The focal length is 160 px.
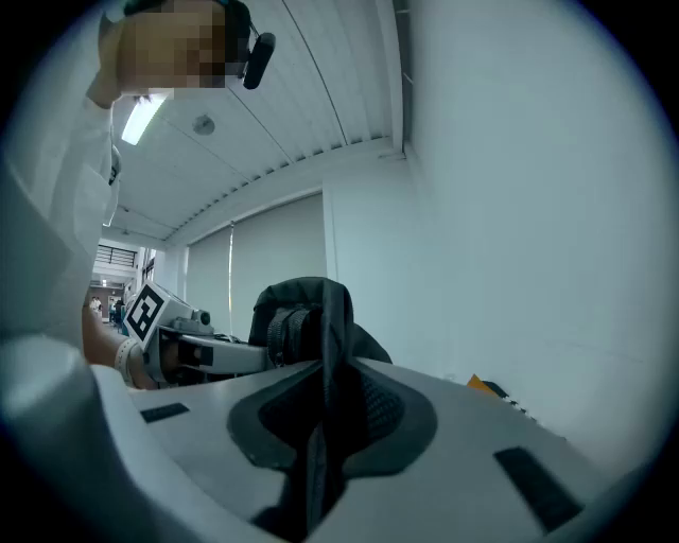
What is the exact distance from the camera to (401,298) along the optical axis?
4.349 feet

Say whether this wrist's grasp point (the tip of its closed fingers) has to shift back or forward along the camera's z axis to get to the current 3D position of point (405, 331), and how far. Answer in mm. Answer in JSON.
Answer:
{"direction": "forward", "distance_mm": 1168}

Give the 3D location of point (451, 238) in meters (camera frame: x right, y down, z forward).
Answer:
(0.834, -0.261, 1.046)

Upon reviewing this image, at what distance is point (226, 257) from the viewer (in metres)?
2.233

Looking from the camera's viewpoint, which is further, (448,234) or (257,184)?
(257,184)

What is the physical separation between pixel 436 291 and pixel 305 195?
1.801 metres

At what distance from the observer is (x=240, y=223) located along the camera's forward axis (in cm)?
221.9

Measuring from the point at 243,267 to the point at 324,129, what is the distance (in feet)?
6.635

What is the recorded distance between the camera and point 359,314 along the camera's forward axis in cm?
140.8

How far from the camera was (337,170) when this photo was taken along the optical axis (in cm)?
167.2

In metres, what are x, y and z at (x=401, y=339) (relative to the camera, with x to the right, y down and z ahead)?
(0.530, 0.580, 1.273)

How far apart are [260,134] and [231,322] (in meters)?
2.459

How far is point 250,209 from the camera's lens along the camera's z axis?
2.009 meters

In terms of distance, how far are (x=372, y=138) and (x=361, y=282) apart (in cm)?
167.5

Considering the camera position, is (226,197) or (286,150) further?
(226,197)

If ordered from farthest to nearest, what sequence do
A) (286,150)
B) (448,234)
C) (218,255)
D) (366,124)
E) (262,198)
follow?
1. (218,255)
2. (262,198)
3. (286,150)
4. (366,124)
5. (448,234)

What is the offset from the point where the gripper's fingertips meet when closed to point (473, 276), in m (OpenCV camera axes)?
(0.785, -0.033, 0.668)

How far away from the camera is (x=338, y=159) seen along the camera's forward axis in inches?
64.47

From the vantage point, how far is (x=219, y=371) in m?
0.121

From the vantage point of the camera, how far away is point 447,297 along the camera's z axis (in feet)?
3.797

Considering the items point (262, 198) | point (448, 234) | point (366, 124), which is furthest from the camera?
point (262, 198)

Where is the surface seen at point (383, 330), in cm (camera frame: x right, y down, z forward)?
(37.9, 50.4, 132.9)

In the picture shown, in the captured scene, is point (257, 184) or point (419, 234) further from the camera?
point (257, 184)

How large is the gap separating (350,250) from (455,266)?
0.908m

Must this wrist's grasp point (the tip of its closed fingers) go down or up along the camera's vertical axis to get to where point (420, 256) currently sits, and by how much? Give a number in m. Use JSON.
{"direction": "up", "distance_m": 0.201}

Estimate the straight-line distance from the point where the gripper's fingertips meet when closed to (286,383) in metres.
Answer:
0.045

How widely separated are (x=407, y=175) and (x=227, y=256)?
8.919 feet
